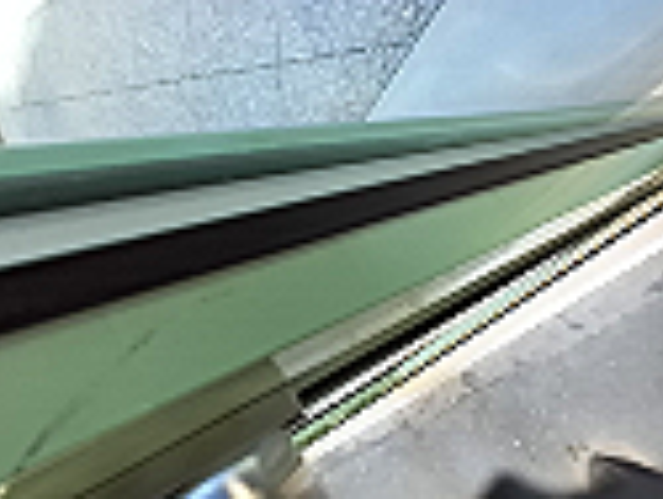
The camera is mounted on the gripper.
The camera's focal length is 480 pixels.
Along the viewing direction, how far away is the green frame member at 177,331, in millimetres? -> 159 mm
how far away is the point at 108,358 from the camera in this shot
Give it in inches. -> 5.7 in
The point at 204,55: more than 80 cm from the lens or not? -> Yep
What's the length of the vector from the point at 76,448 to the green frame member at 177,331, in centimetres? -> 5.5 cm
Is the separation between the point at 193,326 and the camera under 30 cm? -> Yep
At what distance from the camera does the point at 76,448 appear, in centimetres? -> 16.8 cm
